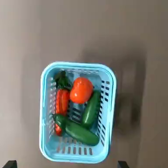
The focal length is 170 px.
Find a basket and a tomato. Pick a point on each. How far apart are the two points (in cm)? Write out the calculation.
Basket: at (76, 148), depth ≈ 53.2 cm
Tomato: at (81, 90), depth ≈ 51.8 cm
Gap in the image plane ≈ 18.5 cm
Depth gap = 53.2 − 51.8 = 1.4 cm
Straight-line distance = √(gap in the image plane² + depth gap²) = √(18.5² + 1.4²) = 18.6 cm
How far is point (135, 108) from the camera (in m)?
0.610
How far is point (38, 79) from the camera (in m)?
0.594
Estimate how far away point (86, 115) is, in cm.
57.0
